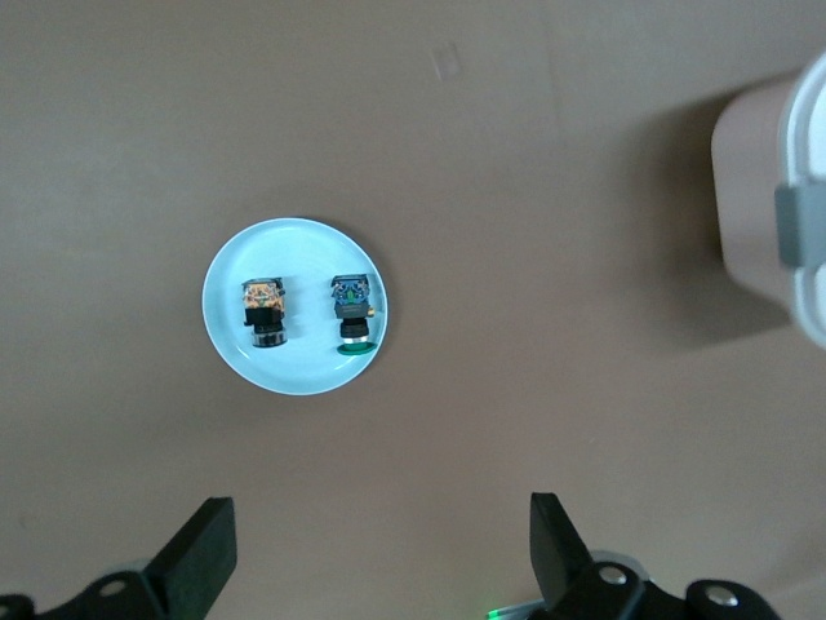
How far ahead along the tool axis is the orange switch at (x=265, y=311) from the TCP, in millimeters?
331 mm from the fingertips.

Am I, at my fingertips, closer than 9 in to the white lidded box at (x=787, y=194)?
no

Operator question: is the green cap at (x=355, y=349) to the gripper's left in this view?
yes

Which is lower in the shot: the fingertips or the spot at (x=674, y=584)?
In the shot, the spot at (x=674, y=584) appears lower than the fingertips.

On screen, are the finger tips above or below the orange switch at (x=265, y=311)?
The finger tips appear below the orange switch at (x=265, y=311) in the picture.

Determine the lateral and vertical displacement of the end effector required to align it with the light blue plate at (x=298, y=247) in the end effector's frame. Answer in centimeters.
Move 10.9 cm to the left and 10.1 cm up.

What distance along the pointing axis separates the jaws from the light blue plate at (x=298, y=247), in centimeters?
Roughly 34.7 cm ahead of the tips.

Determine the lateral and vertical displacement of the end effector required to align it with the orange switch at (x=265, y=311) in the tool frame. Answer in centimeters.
The in-plane displacement from the gripper axis to the orange switch at (x=265, y=311) amounts to 13.9 cm to the left and 3.7 cm up.

